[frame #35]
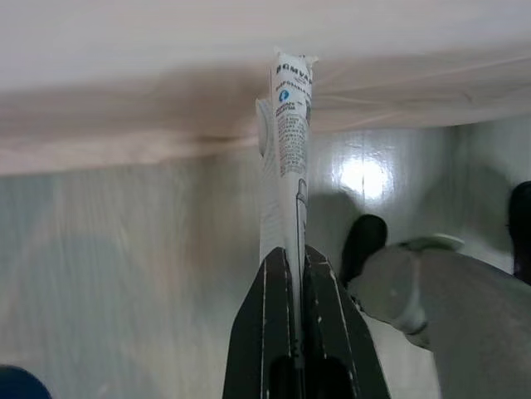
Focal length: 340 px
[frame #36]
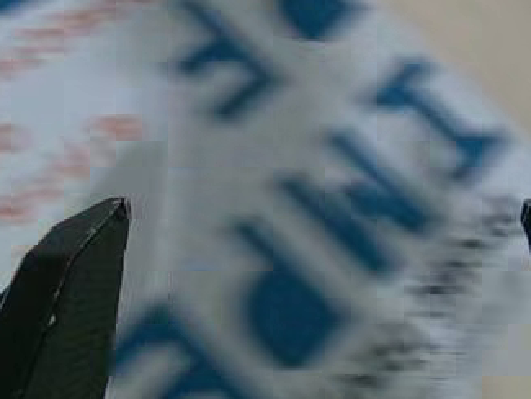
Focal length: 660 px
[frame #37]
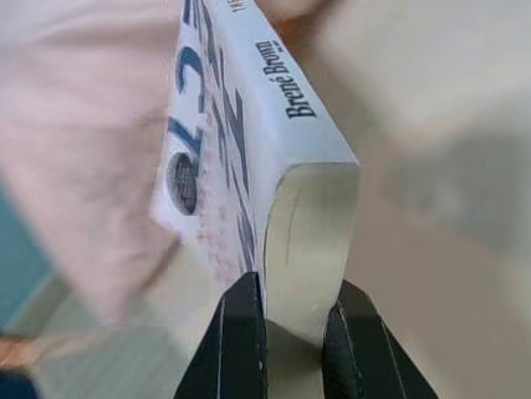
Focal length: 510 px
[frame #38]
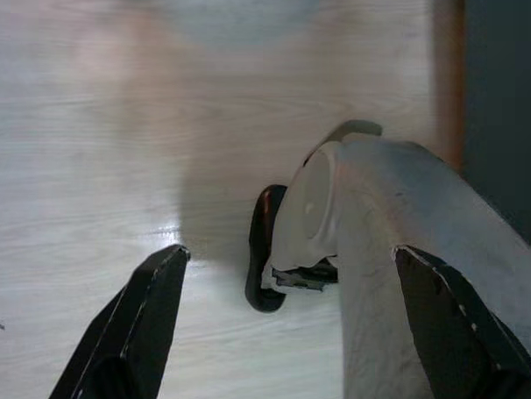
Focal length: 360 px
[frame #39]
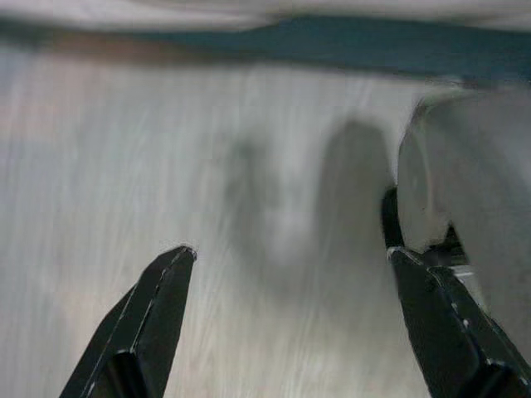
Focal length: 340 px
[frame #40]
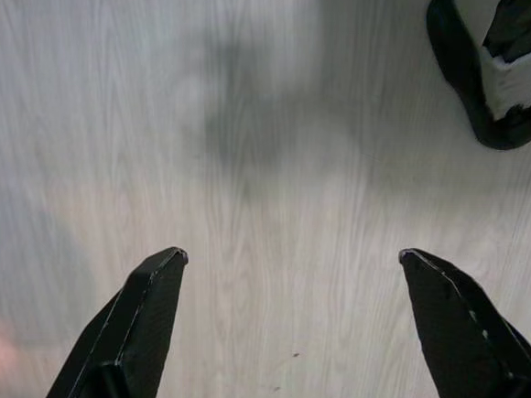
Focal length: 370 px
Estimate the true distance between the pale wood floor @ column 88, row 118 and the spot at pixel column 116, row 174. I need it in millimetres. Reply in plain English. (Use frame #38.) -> Taking depth into account, the pale wood floor @ column 88, row 118 and the spot at pixel column 116, row 174 are 84 millimetres apart.
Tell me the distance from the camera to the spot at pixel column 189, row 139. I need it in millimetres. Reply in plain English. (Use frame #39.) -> In camera coordinates, the spot at pixel column 189, row 139 has a depth of 586 millimetres.
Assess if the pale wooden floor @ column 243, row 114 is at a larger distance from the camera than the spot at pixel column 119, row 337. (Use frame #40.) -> Yes.
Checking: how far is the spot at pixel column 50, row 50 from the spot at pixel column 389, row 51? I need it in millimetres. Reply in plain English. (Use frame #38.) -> The straight-line distance between the spot at pixel column 50, row 50 and the spot at pixel column 389, row 51 is 478 millimetres.
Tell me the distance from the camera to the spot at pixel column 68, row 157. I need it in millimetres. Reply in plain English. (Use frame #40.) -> From where the picture was taken, the spot at pixel column 68, row 157 is about 486 millimetres away.
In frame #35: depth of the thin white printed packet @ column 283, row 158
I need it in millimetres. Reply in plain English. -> The thin white printed packet @ column 283, row 158 sits 120 millimetres from the camera.
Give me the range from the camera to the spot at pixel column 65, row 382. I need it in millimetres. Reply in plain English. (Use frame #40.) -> The estimated depth of the spot at pixel column 65, row 382 from the camera is 65 millimetres.
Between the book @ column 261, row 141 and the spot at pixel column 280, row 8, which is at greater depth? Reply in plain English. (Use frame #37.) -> Comparing how far the book @ column 261, row 141 and the spot at pixel column 280, row 8 are from the camera, the farther is the spot at pixel column 280, row 8.
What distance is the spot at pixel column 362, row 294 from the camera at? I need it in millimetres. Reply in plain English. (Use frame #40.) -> The spot at pixel column 362, row 294 appears at a camera distance of 491 millimetres.
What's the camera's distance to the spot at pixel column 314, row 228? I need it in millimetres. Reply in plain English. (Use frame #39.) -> The depth of the spot at pixel column 314, row 228 is 549 millimetres.
